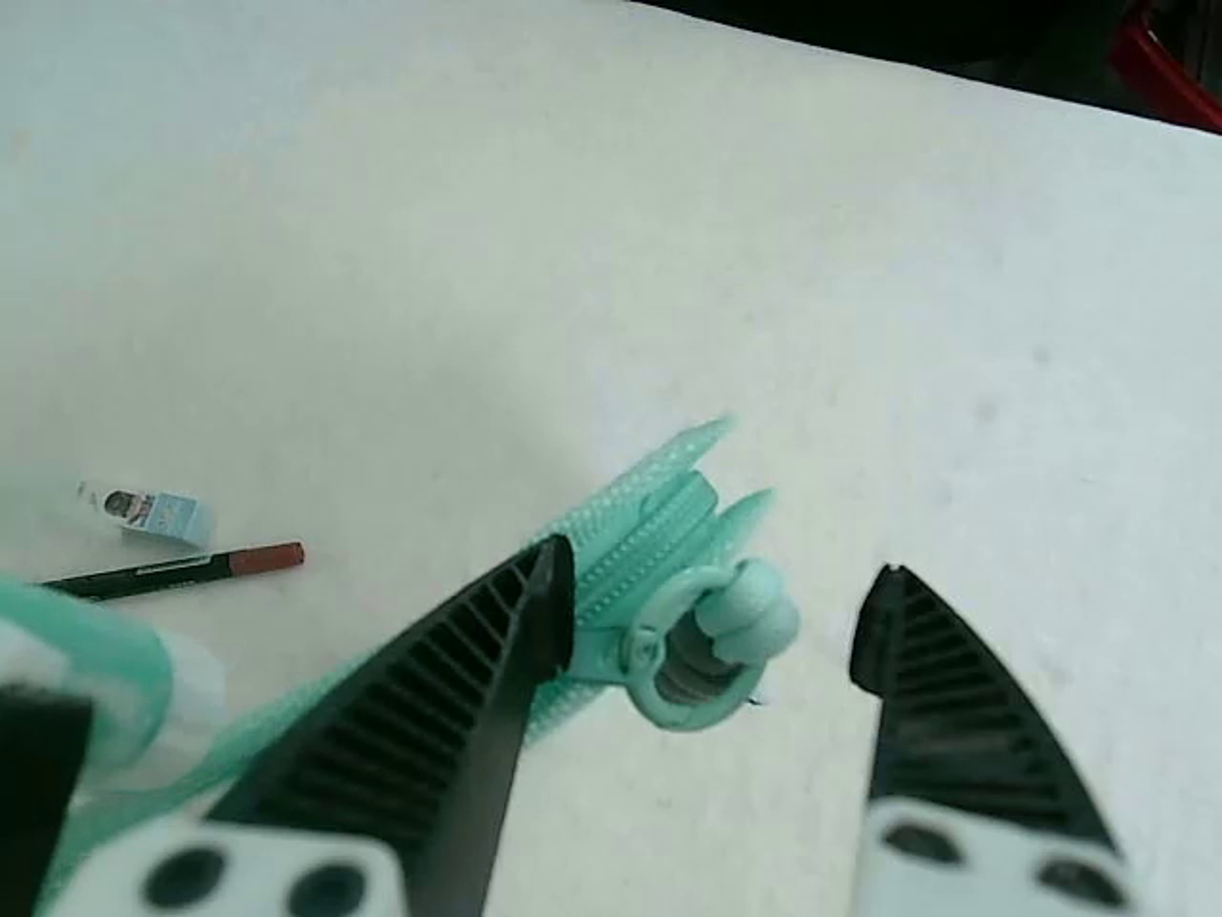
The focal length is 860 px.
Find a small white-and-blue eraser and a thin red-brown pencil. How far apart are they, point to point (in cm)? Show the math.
Small white-and-blue eraser: at (146, 512), depth ≈ 31.0 cm
Thin red-brown pencil: at (182, 566), depth ≈ 30.7 cm
Gap across the image ≈ 2.4 cm
Depth gap = 31.0 - 30.7 = 0.3 cm
Total distance = √(gap across the image² + depth gap²) = √(2.4² + 0.3²) = 2.4 cm
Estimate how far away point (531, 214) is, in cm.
32.1
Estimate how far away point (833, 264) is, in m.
0.32
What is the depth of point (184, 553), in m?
0.31
